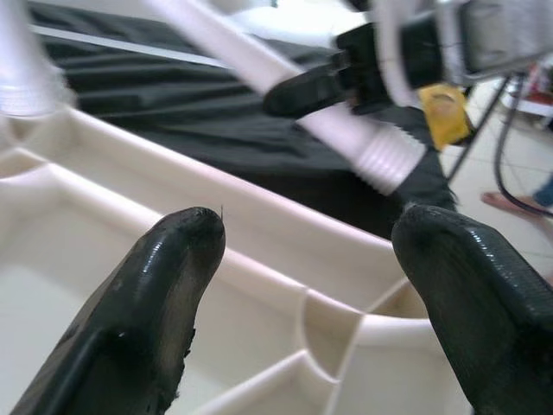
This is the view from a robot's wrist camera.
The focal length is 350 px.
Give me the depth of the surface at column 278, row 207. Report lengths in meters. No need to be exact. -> Maybe 0.21 meters.
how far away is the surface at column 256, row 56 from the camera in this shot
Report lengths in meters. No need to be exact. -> 0.26 meters from the camera.
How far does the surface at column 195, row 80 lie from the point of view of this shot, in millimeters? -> I'd estimate 369 millimeters.
